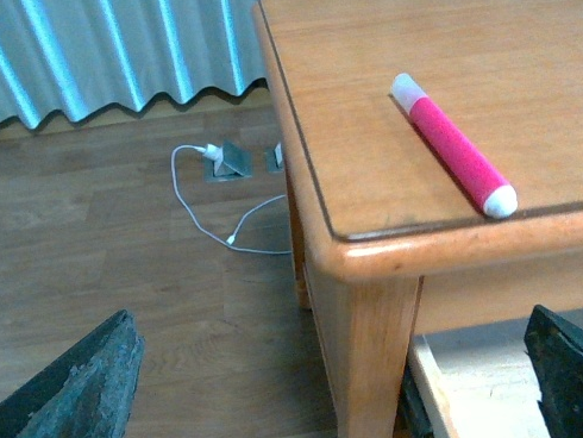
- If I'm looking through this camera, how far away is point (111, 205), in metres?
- 1.13 metres.
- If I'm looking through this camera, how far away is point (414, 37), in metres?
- 0.42 metres.
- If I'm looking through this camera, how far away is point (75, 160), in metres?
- 1.30 metres.
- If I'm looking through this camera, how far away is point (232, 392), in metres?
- 0.73 metres.
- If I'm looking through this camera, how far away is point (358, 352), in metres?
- 0.29 metres.
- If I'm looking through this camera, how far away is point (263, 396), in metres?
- 0.72 metres.
